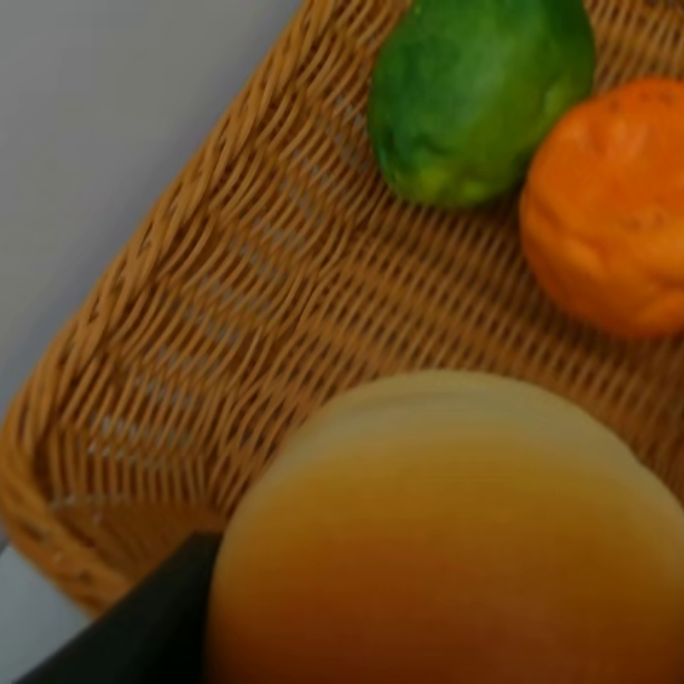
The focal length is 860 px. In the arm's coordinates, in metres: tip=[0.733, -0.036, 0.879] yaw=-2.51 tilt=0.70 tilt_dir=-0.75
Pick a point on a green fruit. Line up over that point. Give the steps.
Green fruit: at (476, 77)
Spot straight below the gripper: (453, 558)
Gap right in the picture ≈ -0.002 m
Gap up in the picture ≈ 0.136 m
Picture right, in the arm's axes = (cos(yaw), sin(yaw)) = (cos(-2.51), sin(-2.51)) = (-0.807, -0.590)
Picture up, in the arm's axes = (-sin(yaw), cos(yaw)) = (0.590, -0.807)
Move = gap right × picture right + gap up × picture up = -0.002 × (-0.807, -0.590) + 0.136 × (0.590, -0.807) = (0.082, -0.109) m
Target = tip + move = (0.733, -0.036) + (0.082, -0.109) = (0.815, -0.145) m
Distance to move = √(0.082² + (-0.109)²) = 0.136 m
Lined up already (within 0.02 m)? 0.136 ≥ 0.02, so no
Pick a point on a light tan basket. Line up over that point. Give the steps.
Light tan basket: at (277, 284)
Spot straight below the gripper: (453, 558)
Gap right in the picture ≈ -0.077 m
Gap up in the picture ≈ 0.097 m
Picture right, in the arm's axes = (cos(yaw), sin(yaw)) = (cos(-2.51), sin(-2.51)) = (-0.807, -0.590)
Picture up, in the arm's axes = (-sin(yaw), cos(yaw)) = (0.590, -0.807)
Move = gap right × picture right + gap up × picture up = -0.077 × (-0.807, -0.590) + 0.097 × (0.590, -0.807) = (0.119, -0.033) m
Target = tip + move = (0.733, -0.036) + (0.119, -0.033) = (0.852, -0.069) m
Distance to move = √(0.119² + (-0.033)²) = 0.123 m
Lined up already (within 0.02 m)? 0.123 ≥ 0.02, so no
